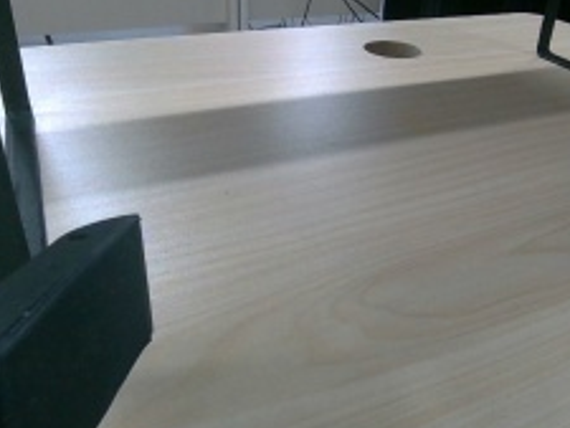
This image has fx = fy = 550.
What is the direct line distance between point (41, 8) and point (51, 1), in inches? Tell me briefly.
Best guess: 1 in.
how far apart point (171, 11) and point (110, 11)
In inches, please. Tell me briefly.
Looks like 5 in.
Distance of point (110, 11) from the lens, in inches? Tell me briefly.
I'd say 48 in.
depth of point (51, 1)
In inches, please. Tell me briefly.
Somewhere near 46 in.
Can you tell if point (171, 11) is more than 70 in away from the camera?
no
